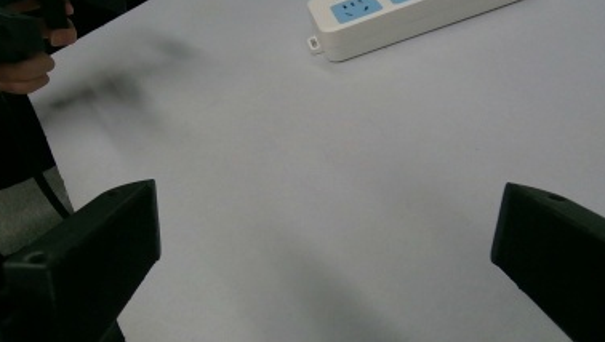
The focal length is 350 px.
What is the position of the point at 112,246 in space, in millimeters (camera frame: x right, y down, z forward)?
(-39, 16, 70)

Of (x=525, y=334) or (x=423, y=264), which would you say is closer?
(x=525, y=334)

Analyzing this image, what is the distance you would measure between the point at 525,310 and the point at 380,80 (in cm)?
16.6

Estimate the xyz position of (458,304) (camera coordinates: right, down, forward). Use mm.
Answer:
(65, 56, 148)

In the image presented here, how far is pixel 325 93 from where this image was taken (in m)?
0.26

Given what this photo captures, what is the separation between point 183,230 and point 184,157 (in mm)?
66

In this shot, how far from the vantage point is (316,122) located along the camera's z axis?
24.2 centimetres

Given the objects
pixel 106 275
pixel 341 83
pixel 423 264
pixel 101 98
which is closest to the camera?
pixel 106 275

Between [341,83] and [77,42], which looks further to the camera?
[77,42]

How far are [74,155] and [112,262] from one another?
0.28m

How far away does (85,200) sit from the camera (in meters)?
0.26

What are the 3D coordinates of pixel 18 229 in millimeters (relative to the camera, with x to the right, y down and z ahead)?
(-1056, 217, 1246)

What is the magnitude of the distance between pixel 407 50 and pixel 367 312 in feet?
0.64

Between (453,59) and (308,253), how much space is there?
17.0cm

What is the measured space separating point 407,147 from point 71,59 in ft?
1.53

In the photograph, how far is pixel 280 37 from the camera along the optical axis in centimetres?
33.0

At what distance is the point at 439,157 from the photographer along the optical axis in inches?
7.75

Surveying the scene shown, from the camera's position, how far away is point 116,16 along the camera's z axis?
53.4cm

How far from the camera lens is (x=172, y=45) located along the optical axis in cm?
38.9

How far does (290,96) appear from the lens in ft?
0.88

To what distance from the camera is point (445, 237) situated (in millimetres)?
168

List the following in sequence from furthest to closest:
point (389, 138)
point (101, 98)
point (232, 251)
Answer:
point (101, 98)
point (389, 138)
point (232, 251)

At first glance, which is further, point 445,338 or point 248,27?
point 248,27
